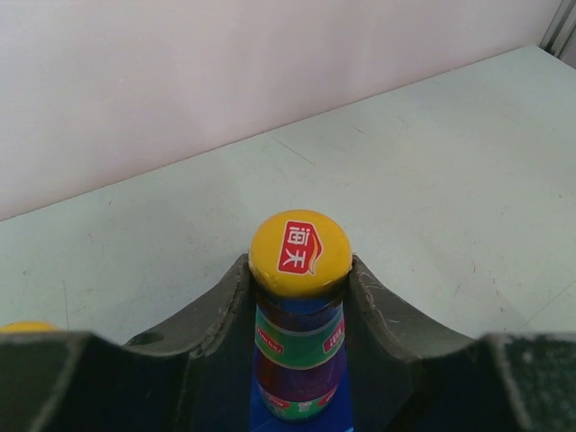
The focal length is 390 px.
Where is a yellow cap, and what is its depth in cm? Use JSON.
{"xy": [300, 251], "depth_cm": 12.1}
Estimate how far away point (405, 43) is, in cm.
46.3
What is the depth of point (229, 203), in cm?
38.2
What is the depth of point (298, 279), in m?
0.116
